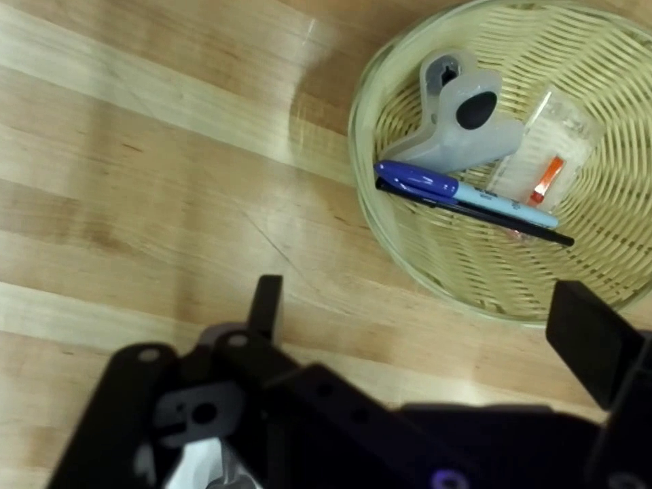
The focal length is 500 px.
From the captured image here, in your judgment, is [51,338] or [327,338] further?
[327,338]

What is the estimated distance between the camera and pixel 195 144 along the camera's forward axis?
0.267 m

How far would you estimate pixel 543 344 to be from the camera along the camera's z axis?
37.3cm

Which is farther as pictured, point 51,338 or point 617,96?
point 617,96

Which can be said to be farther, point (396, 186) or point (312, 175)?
point (312, 175)

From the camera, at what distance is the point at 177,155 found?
0.874ft

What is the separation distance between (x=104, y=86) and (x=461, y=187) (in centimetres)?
19.5

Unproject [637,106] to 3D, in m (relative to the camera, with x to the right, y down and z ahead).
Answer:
(0.187, -0.083, 0.298)

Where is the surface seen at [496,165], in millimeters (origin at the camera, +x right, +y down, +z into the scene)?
(106, -49, 308)

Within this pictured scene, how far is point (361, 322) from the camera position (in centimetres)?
32.4

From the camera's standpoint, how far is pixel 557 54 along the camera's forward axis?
0.914 feet

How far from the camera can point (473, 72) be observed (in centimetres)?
24.2

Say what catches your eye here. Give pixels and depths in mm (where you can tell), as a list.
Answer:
- clear packet [556, 136]
- tabletop [98, 224]: 264 mm
- blue pen [470, 195]: 286 mm
- orange strip [548, 178]: 317 mm
- black pen [529, 229]: 316 mm

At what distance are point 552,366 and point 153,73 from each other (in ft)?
1.121

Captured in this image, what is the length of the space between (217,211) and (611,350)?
0.680 feet

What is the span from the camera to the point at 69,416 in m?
0.286

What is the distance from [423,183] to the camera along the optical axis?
10.70 inches

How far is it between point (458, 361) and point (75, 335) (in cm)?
24.8
